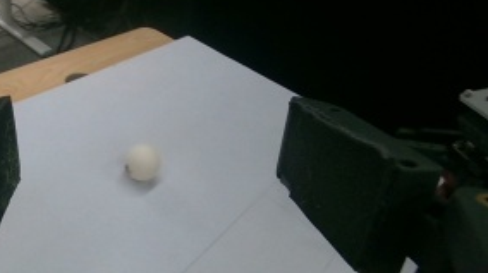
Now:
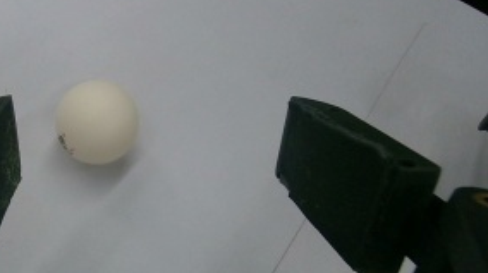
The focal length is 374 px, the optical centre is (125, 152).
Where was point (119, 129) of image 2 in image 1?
[152, 163]
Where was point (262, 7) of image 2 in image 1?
[229, 122]
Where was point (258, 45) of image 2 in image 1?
[225, 140]
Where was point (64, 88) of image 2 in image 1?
[126, 153]
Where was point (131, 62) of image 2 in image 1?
[158, 144]
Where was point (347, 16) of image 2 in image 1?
[279, 128]
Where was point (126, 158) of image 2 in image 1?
[154, 183]
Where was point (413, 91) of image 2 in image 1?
hidden
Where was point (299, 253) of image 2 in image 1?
[238, 228]
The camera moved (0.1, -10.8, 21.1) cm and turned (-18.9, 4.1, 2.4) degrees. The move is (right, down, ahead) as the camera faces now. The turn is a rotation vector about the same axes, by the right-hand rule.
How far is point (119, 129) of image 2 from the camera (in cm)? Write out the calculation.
Same point in image 1: (152, 163)
Lens distortion: small
Without the rotation = (152, 163) rotated by (18.9, -4.1, -2.4) degrees = (123, 36)
Shift in y = 36 - 129 = -93 px
Pixels from centre = 36 - 152 = -116 px
Depth = (focal length * move down - pixels from centre * move ahead) / shift = (374 * (-10.8) - (-116) * 21.1) / (-93) = (-4039.2 - (-2447.6)) / (-93) = -1591.6 / (-93) = 17.1 cm
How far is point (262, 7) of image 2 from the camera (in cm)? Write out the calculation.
Same point in image 1: (229, 122)
Lens distortion: small
Without the rotation = (229, 122) rotated by (18.9, -4.1, -2.4) degrees = (204, -13)
Shift in x = 204 - 262 = -58 px
Pixels from centre = 204 - 125 = 79 px
Depth = (focal length * move right - pixels from centre * move ahead) / shift = (374 * 0.1 - 79 * 21.1) / (-58) = (37.4 - 1666.9) / (-58) = -1629.5 / (-58) = 28.1 cm
